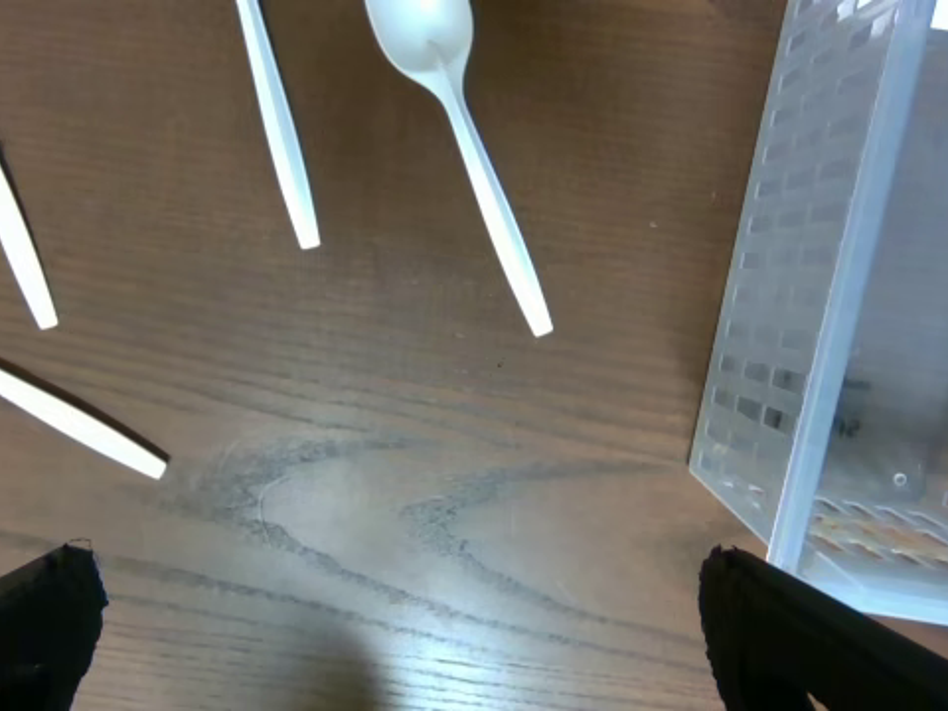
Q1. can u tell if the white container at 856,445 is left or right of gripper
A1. right

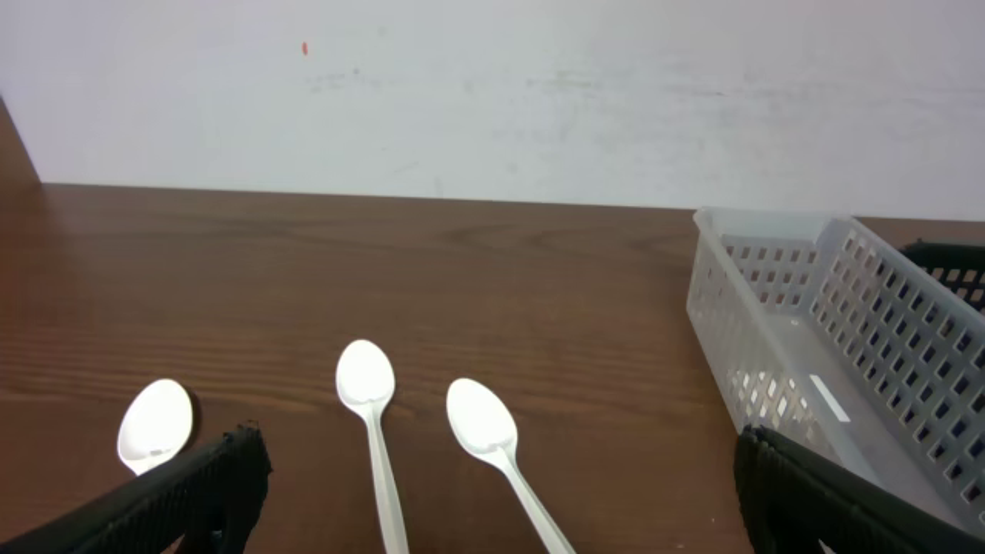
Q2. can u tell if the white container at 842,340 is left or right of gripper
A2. right

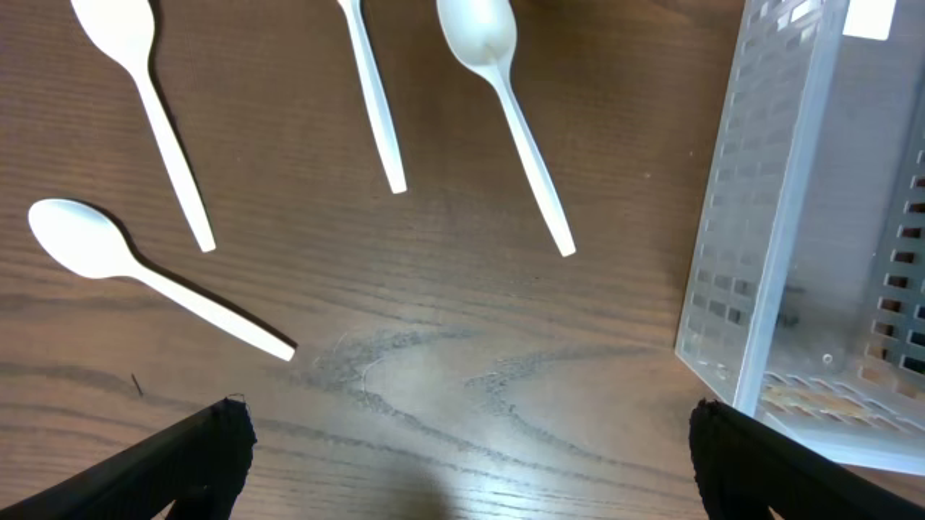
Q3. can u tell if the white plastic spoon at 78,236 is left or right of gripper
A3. left

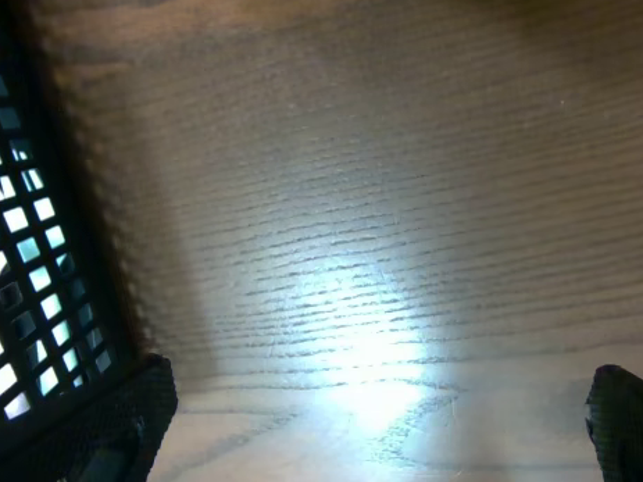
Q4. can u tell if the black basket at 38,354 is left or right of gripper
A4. left

